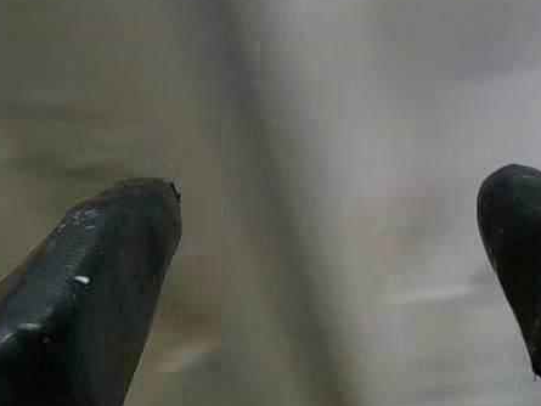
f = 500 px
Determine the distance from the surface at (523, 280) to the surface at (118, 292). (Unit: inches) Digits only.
2.6
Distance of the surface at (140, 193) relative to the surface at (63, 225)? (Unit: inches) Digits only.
0.6
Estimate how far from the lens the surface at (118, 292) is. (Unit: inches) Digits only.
2.9
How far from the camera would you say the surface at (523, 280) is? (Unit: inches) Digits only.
3.2
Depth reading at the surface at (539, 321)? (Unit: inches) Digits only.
3.1
